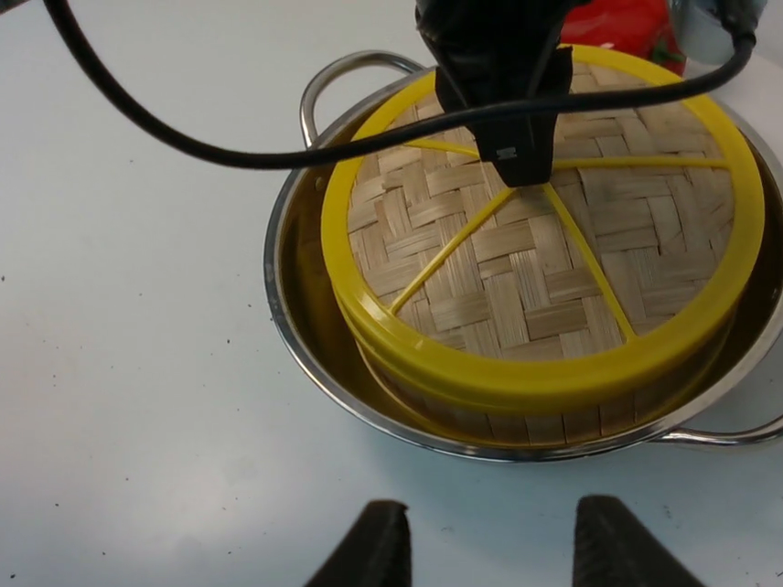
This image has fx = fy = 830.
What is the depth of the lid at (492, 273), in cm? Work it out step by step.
True size: about 20.8 cm
Endpoints: (336, 294), (760, 237)
Size in the image = sqrt((760 - 336)^2 + (294 - 237)^2) = 428 px
Depth = focal length * true size / size in the image = 830 * 20.8 / 428 = 40.3 cm
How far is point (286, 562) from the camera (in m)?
0.43
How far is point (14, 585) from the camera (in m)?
0.44
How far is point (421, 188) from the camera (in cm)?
43.4
